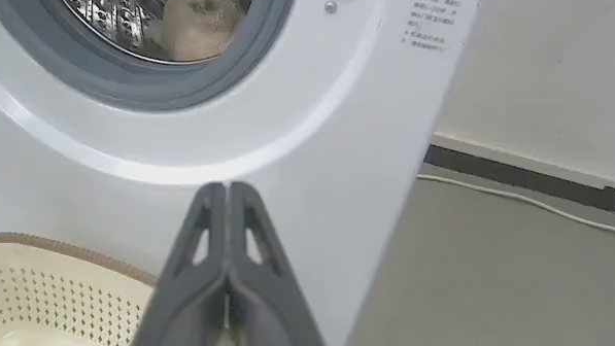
Q: Is the machine at column 176, row 110 or is the spot at pixel column 446, row 185 the farther one from the camera?
A) the spot at pixel column 446, row 185
B) the machine at column 176, row 110
A: A
Q: How much distance separates the camera from the spot at pixel column 186, row 101?
A) 0.100 m
B) 0.220 m
C) 0.046 m
D) 0.482 m
A: D
Q: From this vantage point, how far off is the spot at pixel column 335, row 175?
A) 0.250 m
B) 0.465 m
A: B
